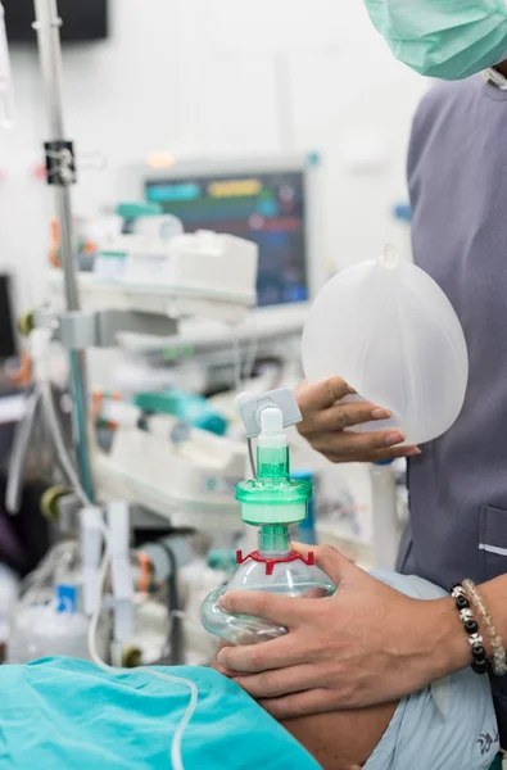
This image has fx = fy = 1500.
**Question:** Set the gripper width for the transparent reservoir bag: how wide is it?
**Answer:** 12.6 centimeters

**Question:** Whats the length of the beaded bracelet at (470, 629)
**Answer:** 6.5 centimeters

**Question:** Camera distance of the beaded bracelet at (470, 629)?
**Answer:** 103.4 centimeters

